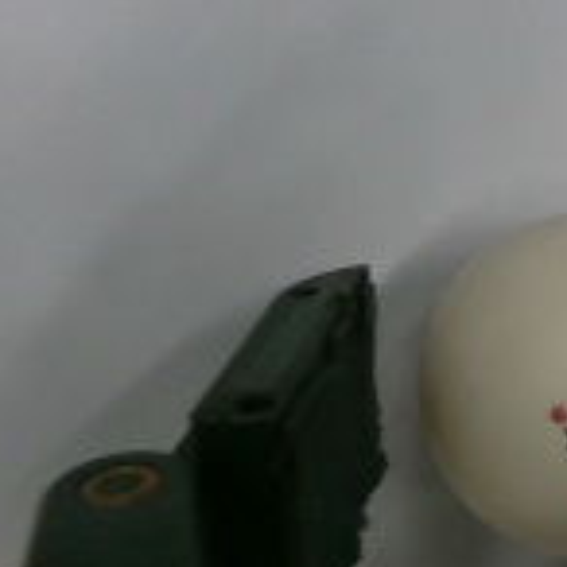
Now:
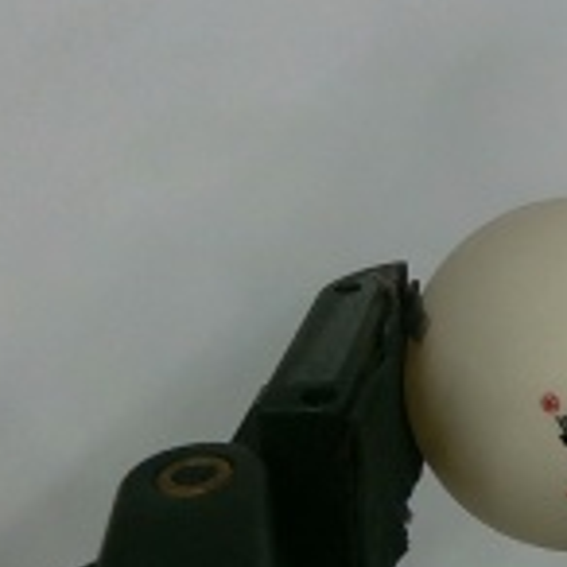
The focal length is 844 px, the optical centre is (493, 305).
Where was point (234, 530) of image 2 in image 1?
on the gripper
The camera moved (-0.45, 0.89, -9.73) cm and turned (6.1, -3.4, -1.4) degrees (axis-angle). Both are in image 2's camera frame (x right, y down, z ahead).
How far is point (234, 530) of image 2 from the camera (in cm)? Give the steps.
In image 1: it moves with the camera, so can't triangulate
Depth ≈ 6.2 cm
